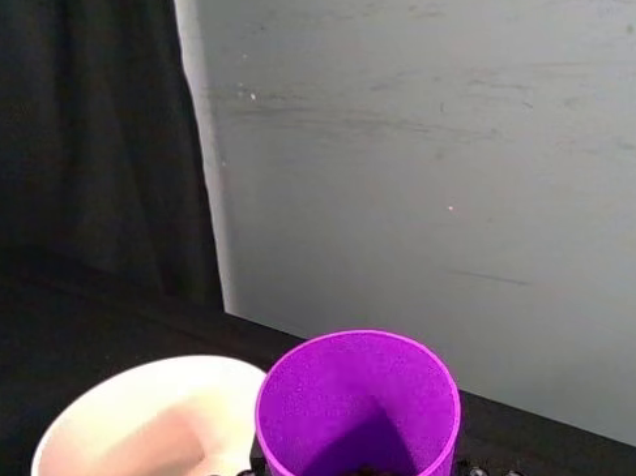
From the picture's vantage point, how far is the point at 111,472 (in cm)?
31.0

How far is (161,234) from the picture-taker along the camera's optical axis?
0.882 meters

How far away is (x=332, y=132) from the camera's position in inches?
29.17

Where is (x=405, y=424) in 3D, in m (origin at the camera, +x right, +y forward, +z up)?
(0.027, 0.154, -0.057)

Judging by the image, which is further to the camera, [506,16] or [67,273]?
[67,273]

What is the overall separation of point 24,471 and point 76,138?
573mm

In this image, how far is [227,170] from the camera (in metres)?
0.888

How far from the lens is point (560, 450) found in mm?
337

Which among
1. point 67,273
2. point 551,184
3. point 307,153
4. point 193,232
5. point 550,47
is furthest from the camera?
point 193,232

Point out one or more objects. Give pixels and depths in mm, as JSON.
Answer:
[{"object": "cup", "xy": [359, 429], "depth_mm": 160}]

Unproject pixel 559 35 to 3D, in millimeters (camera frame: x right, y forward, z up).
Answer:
(254, 540, 213)

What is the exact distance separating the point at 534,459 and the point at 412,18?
50.4 centimetres

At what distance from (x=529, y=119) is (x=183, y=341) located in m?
0.448

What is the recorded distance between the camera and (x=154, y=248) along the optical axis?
2.922 ft

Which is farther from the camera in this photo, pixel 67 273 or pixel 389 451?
pixel 67 273

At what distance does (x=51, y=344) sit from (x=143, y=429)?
0.235 meters

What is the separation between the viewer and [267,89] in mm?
781

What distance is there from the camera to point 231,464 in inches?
13.05
